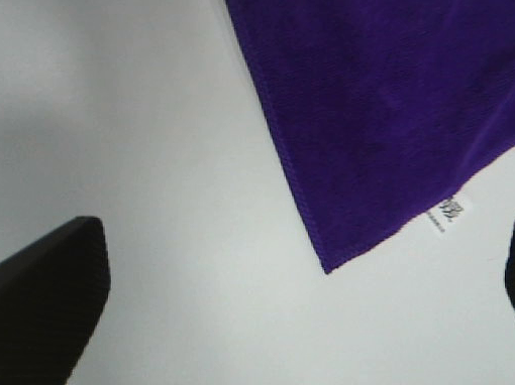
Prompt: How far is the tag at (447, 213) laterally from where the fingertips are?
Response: 75 mm right

